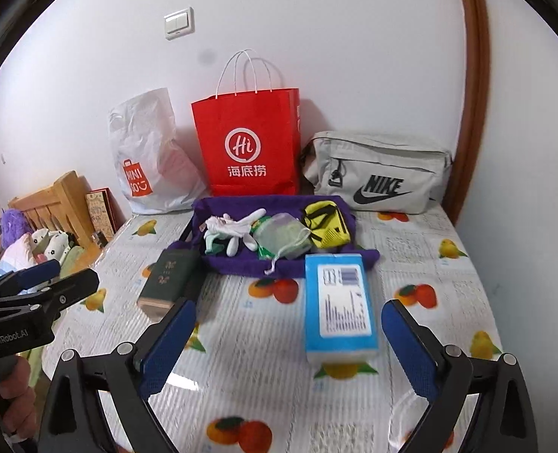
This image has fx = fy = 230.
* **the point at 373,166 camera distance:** 46.9 cm
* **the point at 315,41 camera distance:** 42.8 cm
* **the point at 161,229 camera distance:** 53.4 cm
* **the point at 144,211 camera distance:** 58.2 cm
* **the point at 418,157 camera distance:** 45.7 cm
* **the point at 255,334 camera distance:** 31.4 cm
